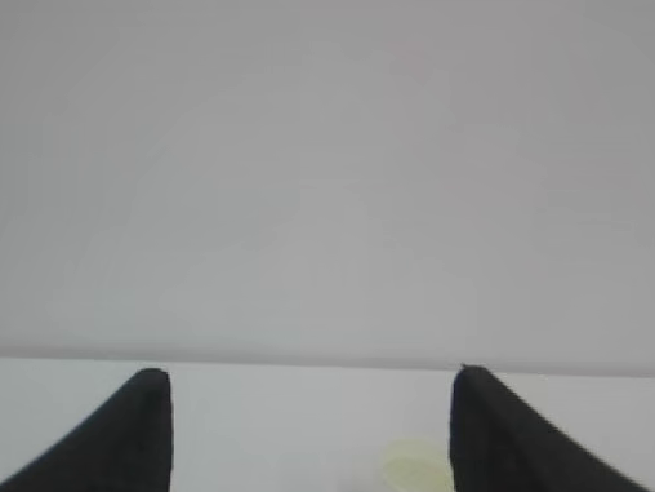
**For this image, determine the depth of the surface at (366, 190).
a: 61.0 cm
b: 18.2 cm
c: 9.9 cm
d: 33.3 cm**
a

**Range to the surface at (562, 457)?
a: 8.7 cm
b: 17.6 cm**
a

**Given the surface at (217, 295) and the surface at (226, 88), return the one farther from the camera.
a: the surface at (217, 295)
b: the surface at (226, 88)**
a

